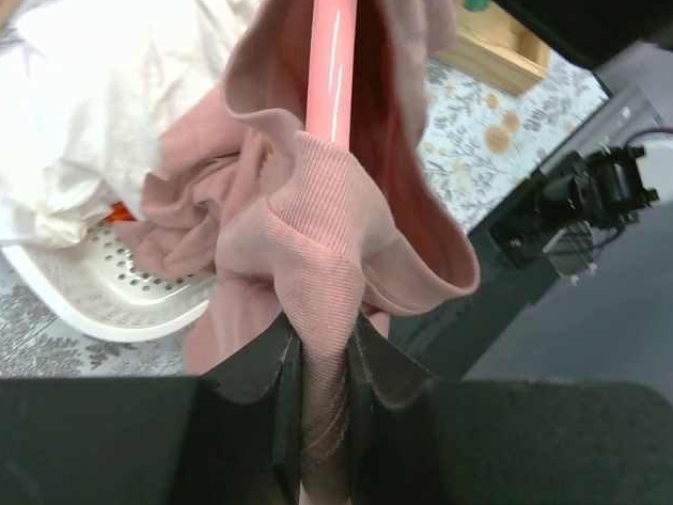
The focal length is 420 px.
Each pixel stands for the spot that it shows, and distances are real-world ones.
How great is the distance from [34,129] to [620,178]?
53.2cm

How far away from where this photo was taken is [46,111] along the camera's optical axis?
0.963ft

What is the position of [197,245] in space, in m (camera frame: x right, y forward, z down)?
(-0.123, 0.366, -0.007)

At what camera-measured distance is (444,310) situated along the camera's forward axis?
502 mm

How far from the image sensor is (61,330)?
37.1 cm

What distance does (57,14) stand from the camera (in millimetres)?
284

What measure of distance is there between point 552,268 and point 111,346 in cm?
53.7

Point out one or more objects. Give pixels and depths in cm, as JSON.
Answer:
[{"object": "white perforated basket", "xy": [91, 305], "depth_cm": 32.9}]

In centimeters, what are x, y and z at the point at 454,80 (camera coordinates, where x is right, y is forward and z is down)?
(15.7, 56.0, -22.9)

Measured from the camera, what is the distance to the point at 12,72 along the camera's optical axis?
0.30m

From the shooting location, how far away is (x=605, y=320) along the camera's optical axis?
0.58m

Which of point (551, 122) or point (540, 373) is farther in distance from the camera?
point (551, 122)

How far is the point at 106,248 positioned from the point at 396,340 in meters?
0.32

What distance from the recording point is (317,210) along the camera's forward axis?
10.2 cm

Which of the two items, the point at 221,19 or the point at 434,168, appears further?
the point at 434,168

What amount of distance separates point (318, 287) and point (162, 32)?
30.6 cm

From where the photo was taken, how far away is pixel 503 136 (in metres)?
0.57

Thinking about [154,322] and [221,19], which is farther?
[221,19]
